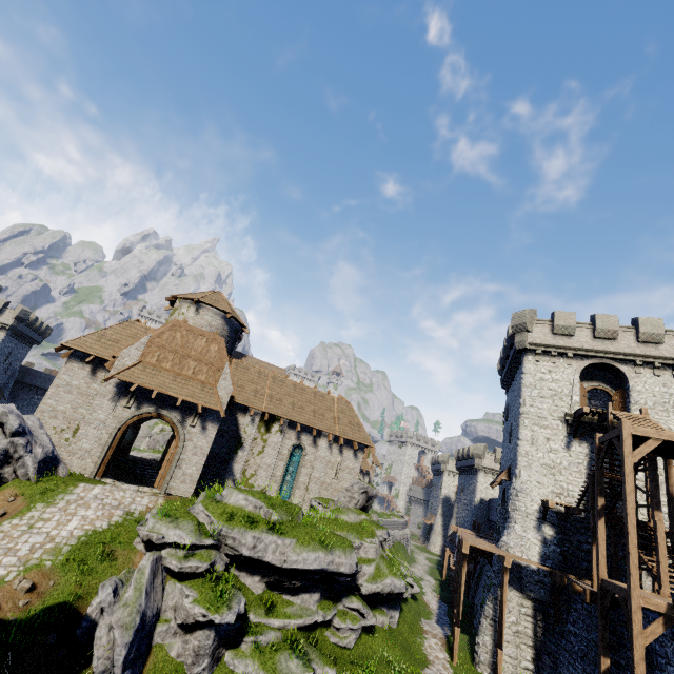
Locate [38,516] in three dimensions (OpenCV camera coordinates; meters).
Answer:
(-11.12, 6.69, 12.55)

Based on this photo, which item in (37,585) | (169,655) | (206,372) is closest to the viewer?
(37,585)

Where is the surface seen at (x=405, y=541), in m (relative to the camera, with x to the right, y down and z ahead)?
(8.92, 26.50, 43.59)

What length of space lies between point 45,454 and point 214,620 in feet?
35.3

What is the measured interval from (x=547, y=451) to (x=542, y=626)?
31.4 feet

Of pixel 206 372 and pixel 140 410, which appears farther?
pixel 206 372

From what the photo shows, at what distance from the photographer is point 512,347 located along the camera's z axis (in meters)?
28.7

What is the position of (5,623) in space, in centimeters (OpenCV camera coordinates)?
(-880, 762, 895)

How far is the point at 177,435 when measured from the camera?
1894 centimetres

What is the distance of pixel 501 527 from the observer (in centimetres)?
2677

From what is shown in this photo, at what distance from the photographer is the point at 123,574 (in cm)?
1127

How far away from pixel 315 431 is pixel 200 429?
8575mm

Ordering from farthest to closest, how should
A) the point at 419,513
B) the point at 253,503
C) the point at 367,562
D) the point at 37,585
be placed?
the point at 419,513 → the point at 367,562 → the point at 253,503 → the point at 37,585

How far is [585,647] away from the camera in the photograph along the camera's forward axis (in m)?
14.7

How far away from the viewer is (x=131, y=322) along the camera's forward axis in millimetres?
23031

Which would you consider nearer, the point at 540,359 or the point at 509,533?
the point at 509,533

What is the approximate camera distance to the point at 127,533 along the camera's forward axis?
13.3m

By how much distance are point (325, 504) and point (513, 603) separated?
39.1 feet

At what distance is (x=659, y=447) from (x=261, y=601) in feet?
58.3

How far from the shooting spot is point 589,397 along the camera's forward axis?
99.1 feet

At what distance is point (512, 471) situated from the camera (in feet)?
79.9

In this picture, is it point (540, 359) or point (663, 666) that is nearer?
point (663, 666)

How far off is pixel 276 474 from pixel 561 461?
1915cm
